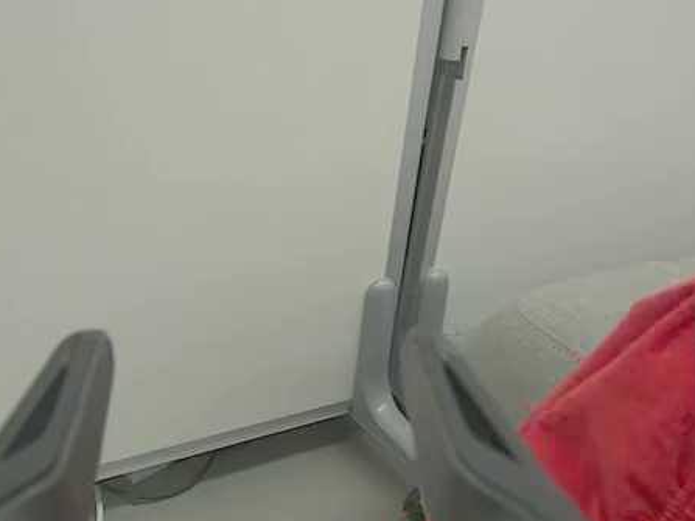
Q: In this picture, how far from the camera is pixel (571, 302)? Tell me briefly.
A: The z-distance from the camera to pixel (571, 302) is 628 mm.
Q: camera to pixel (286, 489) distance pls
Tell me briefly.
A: From the lens, pixel (286, 489) is about 885 mm away.
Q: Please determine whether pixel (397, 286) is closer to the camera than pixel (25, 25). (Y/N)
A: N.
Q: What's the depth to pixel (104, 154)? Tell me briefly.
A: Measured from the camera, pixel (104, 154) is 650 mm away.
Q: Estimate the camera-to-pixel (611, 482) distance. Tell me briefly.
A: The z-distance from the camera to pixel (611, 482) is 159 mm.
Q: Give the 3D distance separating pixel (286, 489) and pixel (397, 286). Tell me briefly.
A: The vector from pixel (286, 489) to pixel (397, 286) has a length of 271 mm.
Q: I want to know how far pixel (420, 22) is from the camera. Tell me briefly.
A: Pixel (420, 22) sits 778 mm from the camera.
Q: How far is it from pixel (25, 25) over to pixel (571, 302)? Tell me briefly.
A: The distance from pixel (25, 25) to pixel (571, 302) is 482 mm.
